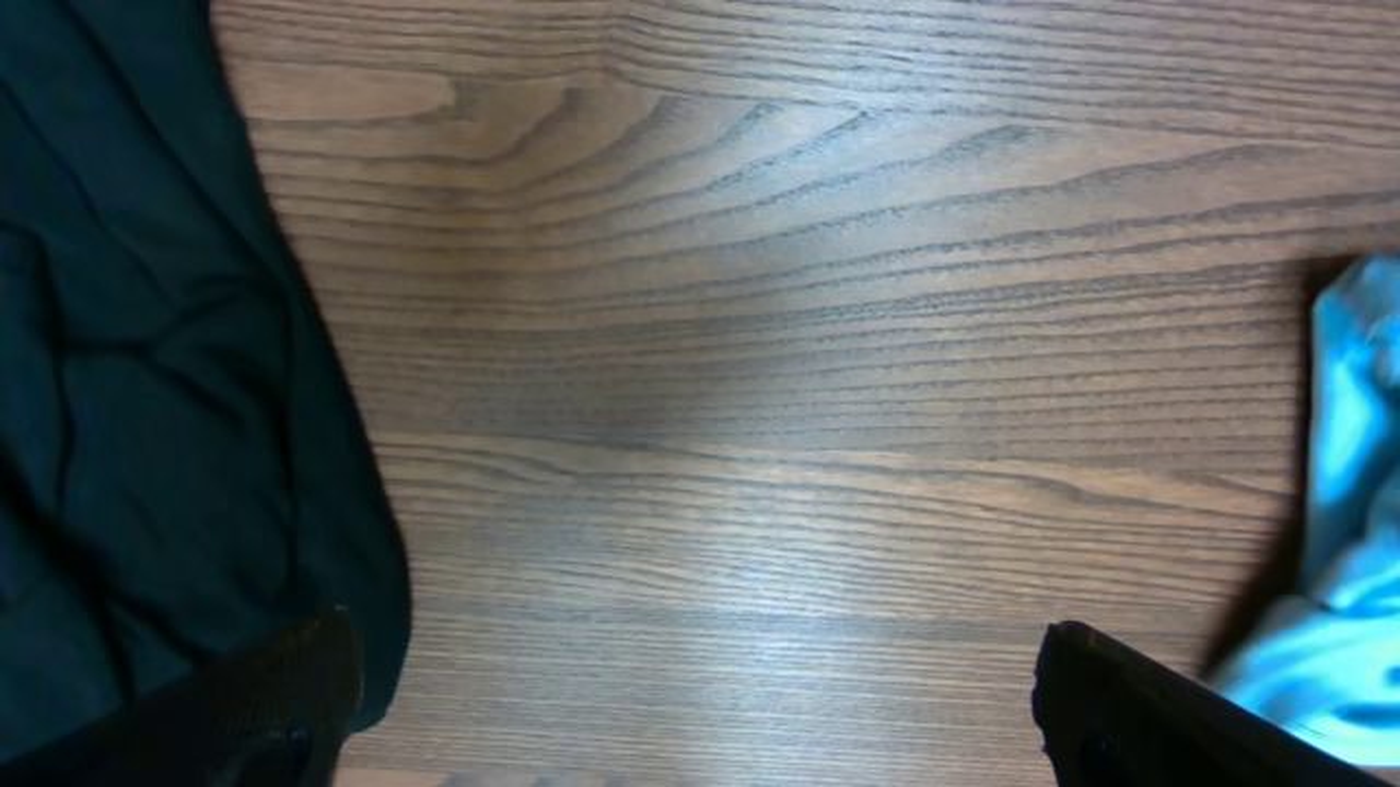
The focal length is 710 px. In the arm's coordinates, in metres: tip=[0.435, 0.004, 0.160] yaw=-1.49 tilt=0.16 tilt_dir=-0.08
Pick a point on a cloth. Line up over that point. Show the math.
Cloth: at (1309, 674)
Going straight down, the gripper lands at: (687, 354)
Error right in the image ≈ 0.251 m
Error up in the image ≈ -0.126 m
Image right, in the arm's axes = (cos(yaw), sin(yaw)) = (cos(-1.49), sin(-1.49)) = (0.081, -0.997)
Image up, in the arm's axes = (-sin(yaw), cos(yaw)) = (0.997, 0.081)
Move = error right × image right + error up × image up = 0.251 × (0.081, -0.997) + (-0.126) × (0.997, 0.081) = (-0.105, -0.260) m
New position = tip + move = (0.435, 0.004) + (-0.105, -0.260) = (0.330, -0.256) m
Length of the move = √((-0.105)² + (-0.260)²) = 0.280 m
Already lined up (within 0.02 m)? 0.280 ≥ 0.02, so no
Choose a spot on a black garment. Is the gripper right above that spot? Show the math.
Black garment: at (197, 523)
Going straight down, the gripper lands at: (687, 354)
Error right in the image ≈ -0.177 m
Error up in the image ≈ -0.061 m
Image right, in the arm's axes = (cos(yaw), sin(yaw)) = (cos(-1.49), sin(-1.49)) = (0.081, -0.997)
Image up, in the arm's axes = (-sin(yaw), cos(yaw)) = (0.997, 0.081)
Move = error right × image right + error up × image up = -0.177 × (0.081, -0.997) + (-0.061) × (0.997, 0.081) = (-0.075, 0.172) m
New position = tip + move = (0.435, 0.004) + (-0.075, 0.172) = (0.360, 0.176) m
Length of the move = √((-0.075)² + 0.172²) = 0.188 m
Lined up (within 0.02 m)? 0.188 ≥ 0.02, so no
